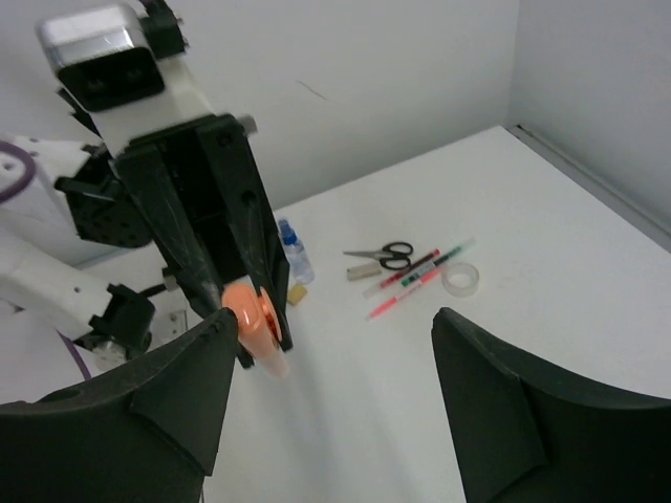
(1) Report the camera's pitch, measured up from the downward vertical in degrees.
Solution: 44°.
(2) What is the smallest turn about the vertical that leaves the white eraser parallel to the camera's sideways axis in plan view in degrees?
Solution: 7°.
